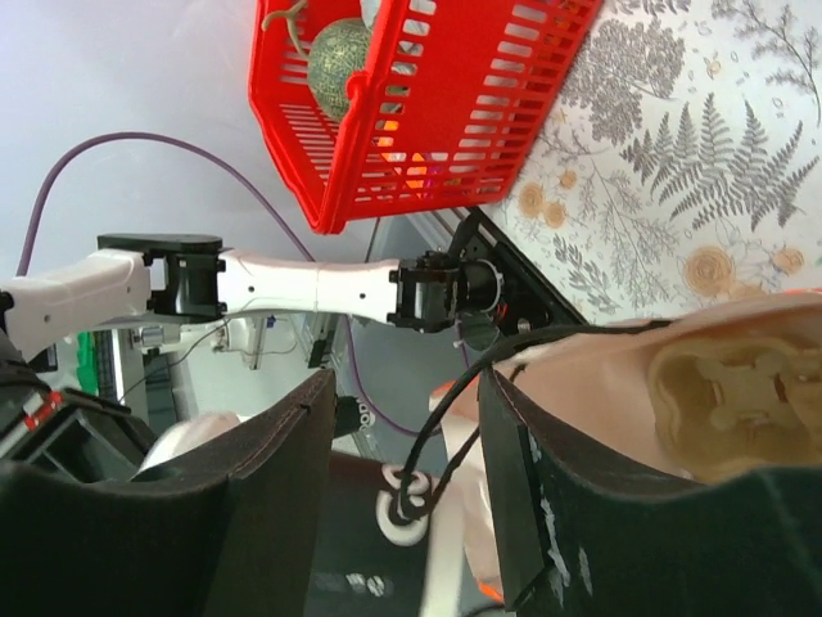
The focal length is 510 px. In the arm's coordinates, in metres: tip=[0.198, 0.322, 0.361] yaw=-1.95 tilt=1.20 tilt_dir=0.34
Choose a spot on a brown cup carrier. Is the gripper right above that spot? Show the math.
Brown cup carrier: at (737, 401)
Where the gripper would land: right of the image
Gap right in the image ≈ -0.063 m
Gap up in the image ≈ -0.066 m
Image right, in the arm's axes = (cos(yaw), sin(yaw)) = (cos(-1.95), sin(-1.95)) = (-0.370, -0.929)
Image up, in the arm's axes = (-sin(yaw), cos(yaw)) = (0.929, -0.370)
Move = gap right × image right + gap up × image up = -0.063 × (-0.370, -0.929) + (-0.066) × (0.929, -0.370) = (-0.038, 0.083) m
Target = tip + move = (0.198, 0.322) + (-0.038, 0.083) = (0.160, 0.405) m
Distance to move = √((-0.038)² + 0.083²) = 0.091 m
Lined up (within 0.02 m)? 0.091 ≥ 0.02, so no
